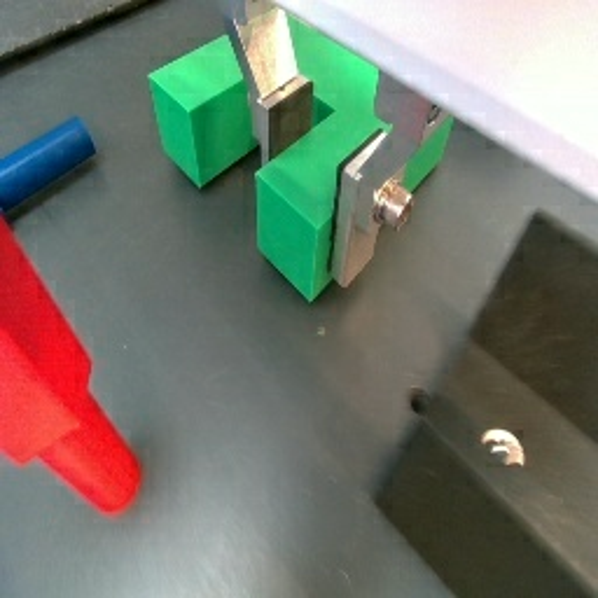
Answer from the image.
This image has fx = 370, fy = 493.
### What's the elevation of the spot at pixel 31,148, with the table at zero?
16mm

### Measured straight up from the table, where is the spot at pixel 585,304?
27mm

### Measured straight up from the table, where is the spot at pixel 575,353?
19mm

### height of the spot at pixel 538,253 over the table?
30mm

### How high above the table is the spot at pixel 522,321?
17mm

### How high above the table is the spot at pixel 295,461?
0mm

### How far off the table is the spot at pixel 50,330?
61mm

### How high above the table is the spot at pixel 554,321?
21mm

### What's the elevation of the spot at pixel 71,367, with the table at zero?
52mm

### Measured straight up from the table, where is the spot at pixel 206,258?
0mm

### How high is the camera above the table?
118mm

